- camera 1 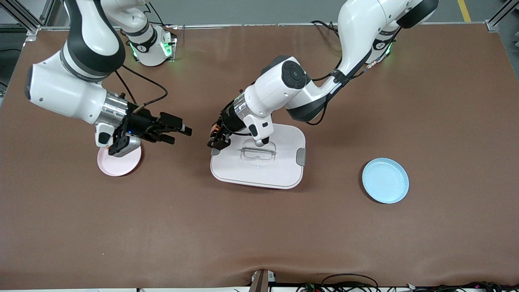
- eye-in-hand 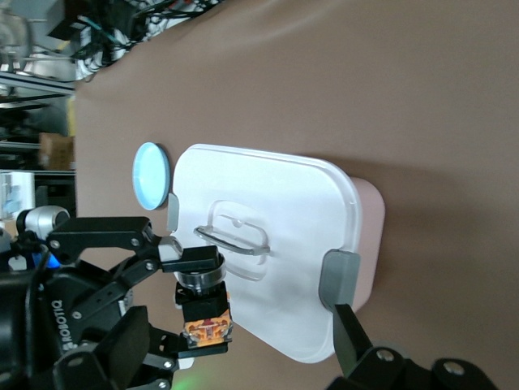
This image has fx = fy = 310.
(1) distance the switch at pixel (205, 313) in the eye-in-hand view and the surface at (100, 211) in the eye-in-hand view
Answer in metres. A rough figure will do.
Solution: Somewhere around 1.10 m.
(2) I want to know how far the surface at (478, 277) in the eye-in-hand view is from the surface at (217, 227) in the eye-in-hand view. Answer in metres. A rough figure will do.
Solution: I get 0.33 m.
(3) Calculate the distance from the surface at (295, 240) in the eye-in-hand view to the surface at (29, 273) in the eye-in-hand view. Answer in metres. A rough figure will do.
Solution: About 0.25 m.
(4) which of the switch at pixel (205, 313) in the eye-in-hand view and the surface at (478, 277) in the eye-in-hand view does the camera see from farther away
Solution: The more distant is the surface at (478, 277) in the eye-in-hand view.
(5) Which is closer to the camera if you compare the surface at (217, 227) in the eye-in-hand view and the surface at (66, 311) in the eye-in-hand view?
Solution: Should be the surface at (66, 311) in the eye-in-hand view.
